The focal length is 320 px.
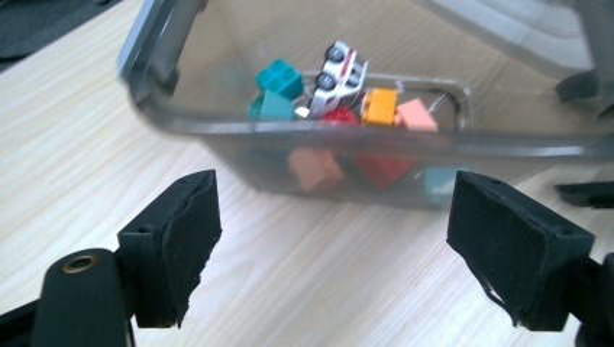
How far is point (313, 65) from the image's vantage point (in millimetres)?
314

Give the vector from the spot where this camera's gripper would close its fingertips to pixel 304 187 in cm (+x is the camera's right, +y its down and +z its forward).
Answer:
(-1.1, 0.2, 11.9)

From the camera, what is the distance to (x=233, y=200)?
26.3 centimetres

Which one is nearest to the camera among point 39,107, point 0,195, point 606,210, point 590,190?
point 590,190

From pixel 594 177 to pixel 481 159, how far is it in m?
0.193

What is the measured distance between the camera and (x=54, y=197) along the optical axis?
10.99 inches

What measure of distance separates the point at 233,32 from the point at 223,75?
40 mm

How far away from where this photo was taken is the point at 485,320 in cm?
21.1

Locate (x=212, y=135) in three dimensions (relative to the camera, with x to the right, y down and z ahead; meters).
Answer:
(-0.042, -0.017, 0.139)

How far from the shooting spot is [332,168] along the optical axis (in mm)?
186

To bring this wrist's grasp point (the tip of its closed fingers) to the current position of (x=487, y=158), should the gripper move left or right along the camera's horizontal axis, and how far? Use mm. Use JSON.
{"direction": "right", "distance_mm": 63}

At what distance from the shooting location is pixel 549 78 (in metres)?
0.284

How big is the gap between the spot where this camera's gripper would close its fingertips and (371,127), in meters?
0.037

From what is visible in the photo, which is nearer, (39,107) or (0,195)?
(0,195)

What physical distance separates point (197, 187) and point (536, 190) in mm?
262

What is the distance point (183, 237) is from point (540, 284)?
8.1 centimetres

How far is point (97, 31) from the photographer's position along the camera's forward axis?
0.368 metres

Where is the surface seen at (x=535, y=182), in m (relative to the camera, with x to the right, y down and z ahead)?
(0.180, 0.007, 0.246)

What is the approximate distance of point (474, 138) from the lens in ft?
0.417

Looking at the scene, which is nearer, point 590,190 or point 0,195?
point 590,190

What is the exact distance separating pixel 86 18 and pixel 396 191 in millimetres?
1630

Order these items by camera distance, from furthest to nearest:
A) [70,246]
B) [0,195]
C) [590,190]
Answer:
[0,195], [70,246], [590,190]

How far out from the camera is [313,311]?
22.2 centimetres

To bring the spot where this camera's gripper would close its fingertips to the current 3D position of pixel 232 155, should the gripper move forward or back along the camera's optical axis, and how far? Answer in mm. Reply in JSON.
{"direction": "forward", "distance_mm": 75}

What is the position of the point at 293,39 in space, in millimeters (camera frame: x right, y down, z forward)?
(-14, -142, 332)

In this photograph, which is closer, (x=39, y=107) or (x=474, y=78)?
(x=474, y=78)

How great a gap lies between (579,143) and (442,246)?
128 millimetres
